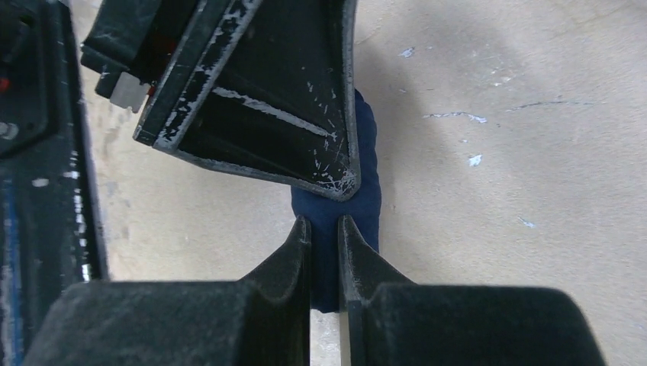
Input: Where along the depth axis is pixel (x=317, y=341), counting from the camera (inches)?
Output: 7
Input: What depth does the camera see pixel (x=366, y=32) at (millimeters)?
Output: 194
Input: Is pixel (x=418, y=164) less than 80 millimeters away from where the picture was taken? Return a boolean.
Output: false
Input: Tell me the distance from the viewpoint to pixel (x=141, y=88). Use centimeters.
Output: 8
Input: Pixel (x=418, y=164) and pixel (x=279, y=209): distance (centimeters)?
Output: 8
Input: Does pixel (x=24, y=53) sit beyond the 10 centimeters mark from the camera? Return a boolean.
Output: true
